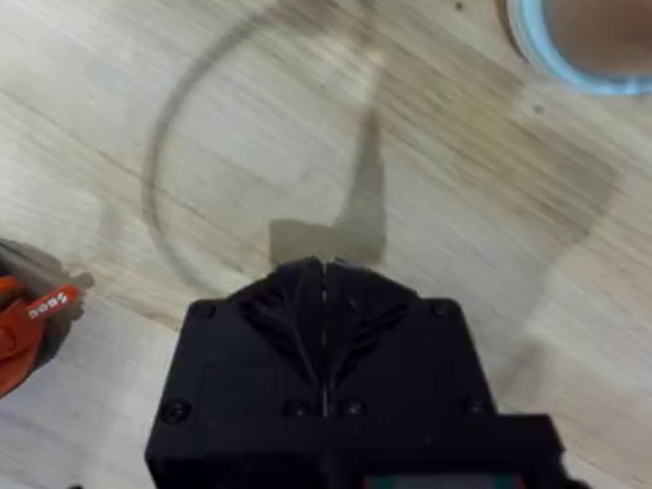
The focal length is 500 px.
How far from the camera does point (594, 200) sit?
0.719 feet

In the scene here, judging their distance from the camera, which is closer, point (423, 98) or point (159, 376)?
point (423, 98)

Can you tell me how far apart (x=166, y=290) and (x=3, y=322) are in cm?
6.7

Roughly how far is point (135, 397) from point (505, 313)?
0.634 ft

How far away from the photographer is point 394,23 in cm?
19.7

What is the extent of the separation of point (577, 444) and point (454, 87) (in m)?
0.198

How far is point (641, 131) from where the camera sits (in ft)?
0.685

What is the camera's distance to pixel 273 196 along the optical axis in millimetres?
222

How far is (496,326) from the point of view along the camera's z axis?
0.794 ft

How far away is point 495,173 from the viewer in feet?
0.709

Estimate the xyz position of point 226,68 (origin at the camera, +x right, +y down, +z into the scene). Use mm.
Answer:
(-41, -73, 204)

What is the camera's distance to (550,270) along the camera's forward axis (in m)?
0.231

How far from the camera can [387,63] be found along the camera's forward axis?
0.662 ft

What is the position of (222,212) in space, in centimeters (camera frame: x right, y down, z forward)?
(-4.7, -1.5, 22.5)

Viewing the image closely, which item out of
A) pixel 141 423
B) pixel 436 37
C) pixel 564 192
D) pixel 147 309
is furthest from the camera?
pixel 141 423

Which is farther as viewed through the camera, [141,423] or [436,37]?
[141,423]

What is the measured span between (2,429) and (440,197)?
263 millimetres

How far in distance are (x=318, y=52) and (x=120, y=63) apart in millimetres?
82

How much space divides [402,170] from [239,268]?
8.8 centimetres

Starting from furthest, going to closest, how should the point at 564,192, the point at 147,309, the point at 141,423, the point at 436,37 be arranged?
the point at 141,423
the point at 147,309
the point at 564,192
the point at 436,37

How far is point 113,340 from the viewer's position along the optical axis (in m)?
0.249

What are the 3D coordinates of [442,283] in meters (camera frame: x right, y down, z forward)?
(0.054, 0.018, 0.235)

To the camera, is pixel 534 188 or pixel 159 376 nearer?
pixel 534 188
